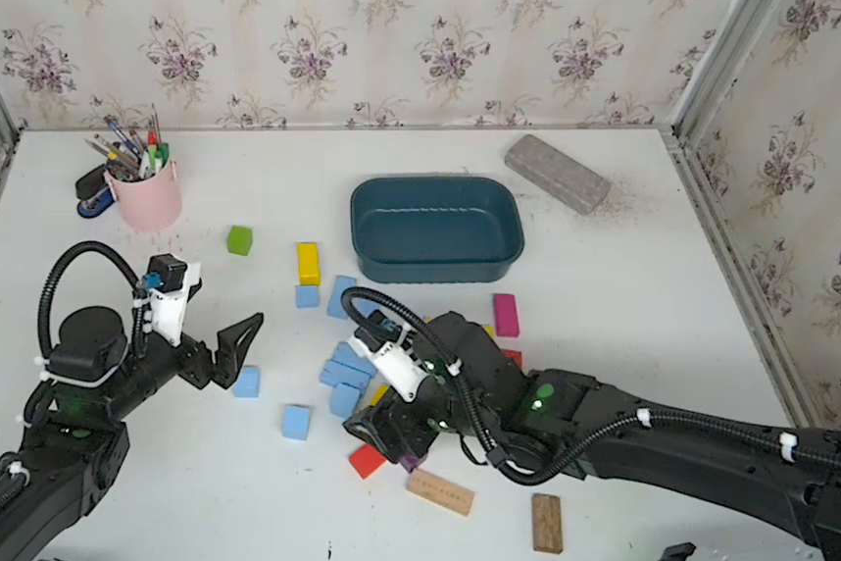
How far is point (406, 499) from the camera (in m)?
0.845
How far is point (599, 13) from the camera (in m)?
1.115
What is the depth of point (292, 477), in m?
0.865
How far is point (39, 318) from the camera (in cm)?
61.1
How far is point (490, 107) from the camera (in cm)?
124.6
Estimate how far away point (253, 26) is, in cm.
111.7
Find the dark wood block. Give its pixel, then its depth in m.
(545, 507), 0.827 m
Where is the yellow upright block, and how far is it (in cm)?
(307, 256), 105.0 cm
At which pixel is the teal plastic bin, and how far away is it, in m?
(406, 229), 1.100 m
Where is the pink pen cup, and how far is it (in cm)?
(152, 204), 103.3 cm
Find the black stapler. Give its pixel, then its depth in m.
(95, 192), 1.086 m
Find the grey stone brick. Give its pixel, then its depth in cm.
(557, 172), 113.7 cm
